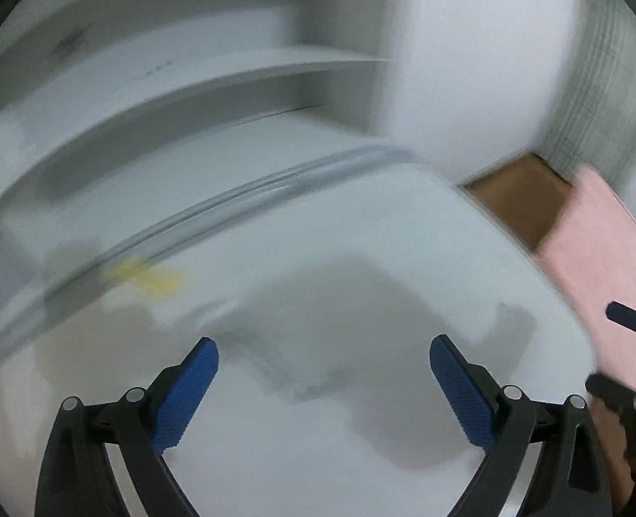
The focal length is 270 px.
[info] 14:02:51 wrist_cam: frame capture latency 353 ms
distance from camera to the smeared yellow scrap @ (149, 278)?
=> about 8.1 inches
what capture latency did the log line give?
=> the log line gave a frame capture latency of 353 ms.
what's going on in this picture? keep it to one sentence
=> a gripper with two dark fingers and blue pads is held over a glossy white surface with white shelving behind it, and the view is a bit blurry.
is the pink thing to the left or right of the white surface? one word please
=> right
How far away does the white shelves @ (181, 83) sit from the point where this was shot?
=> about 7.4 inches
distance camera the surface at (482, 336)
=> about 7.6 inches
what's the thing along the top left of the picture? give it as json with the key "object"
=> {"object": "white shelves"}
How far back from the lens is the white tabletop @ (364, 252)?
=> about 9.3 inches
